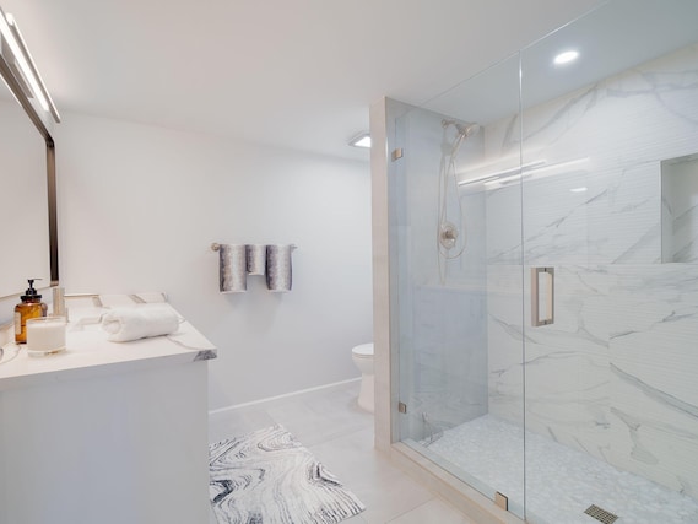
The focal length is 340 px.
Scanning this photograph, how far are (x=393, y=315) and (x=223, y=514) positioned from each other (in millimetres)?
1314

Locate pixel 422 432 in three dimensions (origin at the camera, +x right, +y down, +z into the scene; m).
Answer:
(0.45, 1.05, 2.13)

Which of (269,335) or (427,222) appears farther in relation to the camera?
(269,335)

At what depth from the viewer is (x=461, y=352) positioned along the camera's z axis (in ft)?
7.47

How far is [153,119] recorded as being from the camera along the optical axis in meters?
2.27

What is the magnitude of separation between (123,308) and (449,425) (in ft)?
6.44

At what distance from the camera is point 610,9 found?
4.64 ft

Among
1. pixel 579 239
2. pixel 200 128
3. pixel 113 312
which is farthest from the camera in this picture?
pixel 200 128

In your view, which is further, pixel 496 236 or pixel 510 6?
pixel 496 236

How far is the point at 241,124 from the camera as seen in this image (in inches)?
93.5

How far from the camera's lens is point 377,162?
7.09 ft

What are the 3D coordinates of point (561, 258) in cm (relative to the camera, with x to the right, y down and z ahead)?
(127, -2, 208)

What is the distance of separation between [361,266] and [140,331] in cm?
221

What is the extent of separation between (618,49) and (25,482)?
2777 mm

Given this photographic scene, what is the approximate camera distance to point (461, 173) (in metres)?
2.19

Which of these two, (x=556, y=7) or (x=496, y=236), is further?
(x=496, y=236)

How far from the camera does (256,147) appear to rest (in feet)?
9.00

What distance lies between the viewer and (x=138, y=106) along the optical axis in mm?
2078

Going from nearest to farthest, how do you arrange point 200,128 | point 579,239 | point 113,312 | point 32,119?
point 113,312, point 32,119, point 579,239, point 200,128

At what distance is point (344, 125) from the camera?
2445 millimetres

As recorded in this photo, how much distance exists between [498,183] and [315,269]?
1.60 m

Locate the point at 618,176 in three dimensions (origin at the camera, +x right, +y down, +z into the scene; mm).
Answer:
(1441, -459, 1867)

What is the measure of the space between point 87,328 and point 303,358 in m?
1.74
